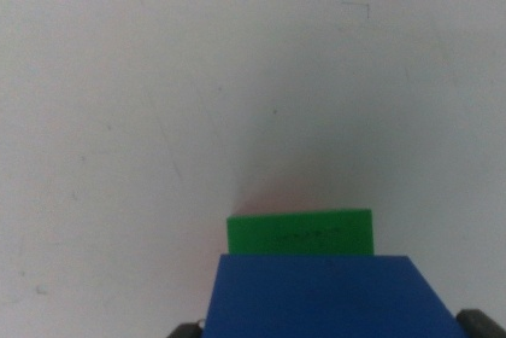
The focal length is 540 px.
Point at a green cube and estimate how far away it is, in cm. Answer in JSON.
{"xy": [331, 231], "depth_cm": 19.5}
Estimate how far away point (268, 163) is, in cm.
27.6
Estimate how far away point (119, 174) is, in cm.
26.7
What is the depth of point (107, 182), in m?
0.266
